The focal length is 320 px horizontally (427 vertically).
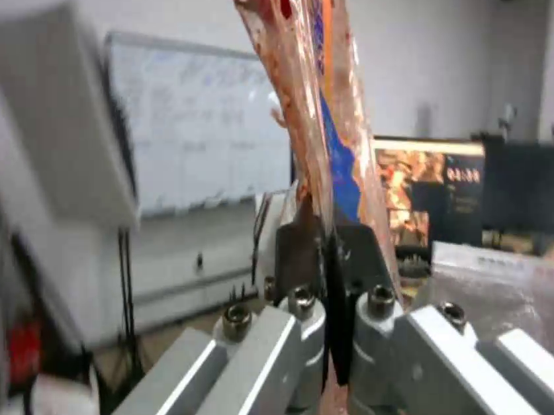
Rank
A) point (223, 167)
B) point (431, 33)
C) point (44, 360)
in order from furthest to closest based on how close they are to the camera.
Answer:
point (431, 33) → point (223, 167) → point (44, 360)

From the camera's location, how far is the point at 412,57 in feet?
14.470

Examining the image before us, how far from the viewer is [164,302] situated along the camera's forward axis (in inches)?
112.31

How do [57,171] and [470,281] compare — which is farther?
[57,171]

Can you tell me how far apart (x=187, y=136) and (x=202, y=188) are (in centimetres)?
34.9

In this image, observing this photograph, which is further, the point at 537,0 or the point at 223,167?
the point at 537,0

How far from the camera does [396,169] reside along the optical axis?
1.399 metres

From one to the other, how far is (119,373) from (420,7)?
15.562 feet

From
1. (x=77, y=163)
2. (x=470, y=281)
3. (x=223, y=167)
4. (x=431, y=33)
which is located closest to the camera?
(x=470, y=281)

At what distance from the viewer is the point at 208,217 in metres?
3.035

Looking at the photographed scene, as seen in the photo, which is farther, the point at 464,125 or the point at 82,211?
the point at 464,125

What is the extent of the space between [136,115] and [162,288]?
112.9cm

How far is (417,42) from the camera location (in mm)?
4433

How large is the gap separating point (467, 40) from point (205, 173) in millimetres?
4721

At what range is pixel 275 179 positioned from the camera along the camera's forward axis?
3.329 metres

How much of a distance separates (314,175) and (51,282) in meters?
2.821

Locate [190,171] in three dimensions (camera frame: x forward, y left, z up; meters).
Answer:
(2.739, 0.724, 0.230)

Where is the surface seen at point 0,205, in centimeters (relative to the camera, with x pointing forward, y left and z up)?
(215.1, 180.4, 0.8)

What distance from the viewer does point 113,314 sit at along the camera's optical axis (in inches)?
104.22

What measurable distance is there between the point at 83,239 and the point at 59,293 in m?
0.334

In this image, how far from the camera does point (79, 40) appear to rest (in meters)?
1.173

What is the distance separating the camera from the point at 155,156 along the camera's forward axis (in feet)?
8.410

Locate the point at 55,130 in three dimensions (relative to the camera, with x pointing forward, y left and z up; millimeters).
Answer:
(1355, 908, 239)
